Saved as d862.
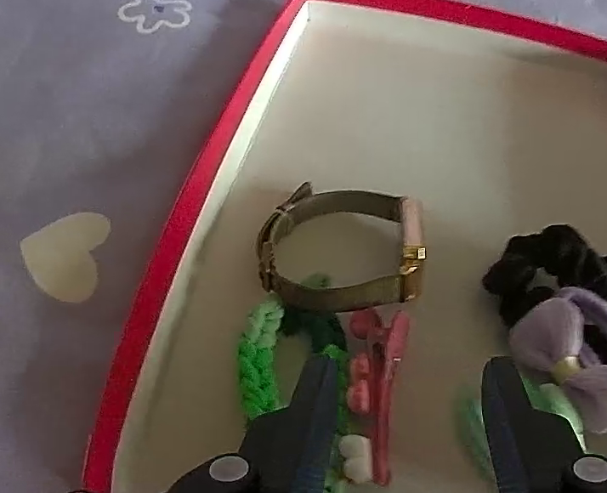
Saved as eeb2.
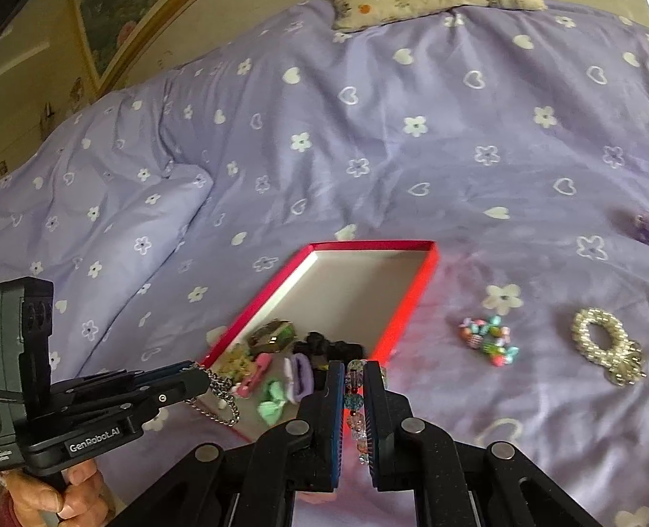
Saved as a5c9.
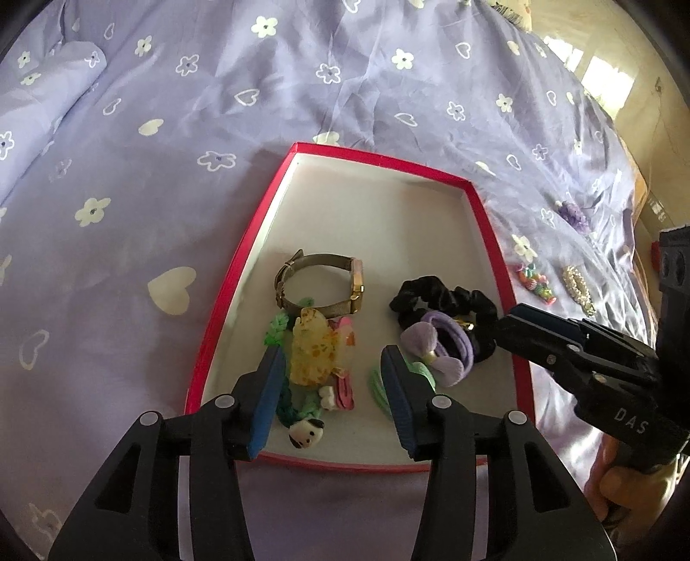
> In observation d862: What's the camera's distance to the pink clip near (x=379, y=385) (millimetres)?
156 millimeters
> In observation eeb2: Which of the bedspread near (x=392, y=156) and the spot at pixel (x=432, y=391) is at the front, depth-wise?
the spot at pixel (x=432, y=391)
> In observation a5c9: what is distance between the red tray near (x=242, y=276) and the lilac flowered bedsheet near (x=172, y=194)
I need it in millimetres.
120 millimeters
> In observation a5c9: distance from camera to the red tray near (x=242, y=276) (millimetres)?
175 millimeters
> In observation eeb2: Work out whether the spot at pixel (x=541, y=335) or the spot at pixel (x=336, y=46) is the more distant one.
the spot at pixel (x=336, y=46)
